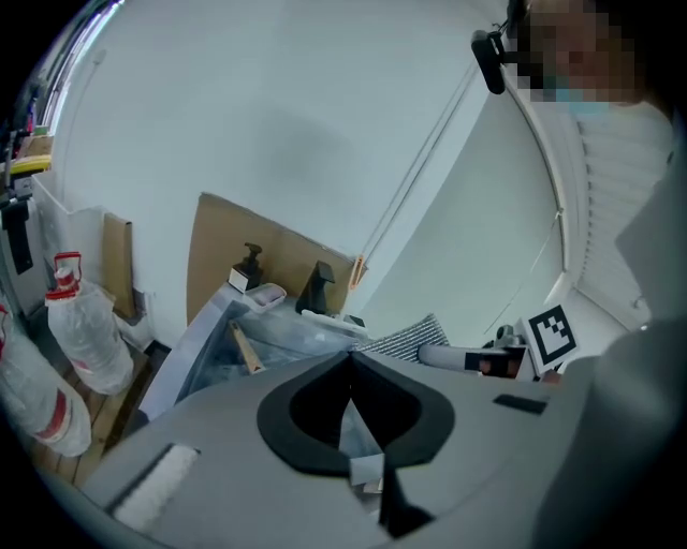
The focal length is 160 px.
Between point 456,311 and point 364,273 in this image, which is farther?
point 456,311

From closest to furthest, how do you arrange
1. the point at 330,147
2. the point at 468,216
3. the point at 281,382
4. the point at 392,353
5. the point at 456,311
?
the point at 281,382 < the point at 392,353 < the point at 330,147 < the point at 468,216 < the point at 456,311

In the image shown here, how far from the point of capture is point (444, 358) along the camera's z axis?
161 mm

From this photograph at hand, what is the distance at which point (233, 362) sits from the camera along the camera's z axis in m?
0.354

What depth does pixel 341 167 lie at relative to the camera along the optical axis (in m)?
0.447

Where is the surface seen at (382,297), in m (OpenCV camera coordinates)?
(0.196, 0.131, 0.844)

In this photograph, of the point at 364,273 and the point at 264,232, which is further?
the point at 364,273

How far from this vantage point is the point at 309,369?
0.256 ft

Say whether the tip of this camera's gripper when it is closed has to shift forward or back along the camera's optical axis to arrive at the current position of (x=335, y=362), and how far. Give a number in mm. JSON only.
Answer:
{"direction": "back", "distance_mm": 21}

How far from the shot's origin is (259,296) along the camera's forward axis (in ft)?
1.370

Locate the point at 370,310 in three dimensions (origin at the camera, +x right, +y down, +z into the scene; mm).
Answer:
(136, 204, 859)

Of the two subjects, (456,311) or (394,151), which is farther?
(456,311)

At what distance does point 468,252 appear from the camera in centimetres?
86.2

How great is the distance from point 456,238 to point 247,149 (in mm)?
1030

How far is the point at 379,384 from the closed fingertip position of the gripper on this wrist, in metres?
0.038

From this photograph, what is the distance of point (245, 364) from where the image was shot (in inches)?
14.68

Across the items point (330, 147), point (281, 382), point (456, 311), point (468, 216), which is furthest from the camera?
point (456, 311)

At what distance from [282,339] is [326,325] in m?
0.148

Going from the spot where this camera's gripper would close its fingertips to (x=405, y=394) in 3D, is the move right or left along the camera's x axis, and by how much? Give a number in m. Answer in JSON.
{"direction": "right", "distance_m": 0.017}

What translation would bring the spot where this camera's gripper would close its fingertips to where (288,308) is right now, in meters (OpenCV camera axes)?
(-0.187, 0.057, 0.374)

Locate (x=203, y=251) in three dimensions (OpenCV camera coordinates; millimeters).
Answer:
(-490, -74, 451)

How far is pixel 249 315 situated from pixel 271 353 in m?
0.141

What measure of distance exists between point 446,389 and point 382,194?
0.555 m

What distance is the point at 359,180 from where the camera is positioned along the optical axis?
473 millimetres

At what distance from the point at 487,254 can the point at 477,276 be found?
0.169m

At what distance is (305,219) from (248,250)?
21.1 cm

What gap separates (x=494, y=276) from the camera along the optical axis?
1.018 m
